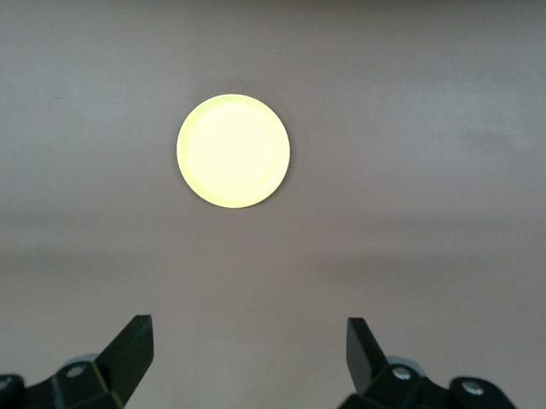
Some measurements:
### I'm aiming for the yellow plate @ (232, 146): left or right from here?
left

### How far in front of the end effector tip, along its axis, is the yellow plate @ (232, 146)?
16.0 in

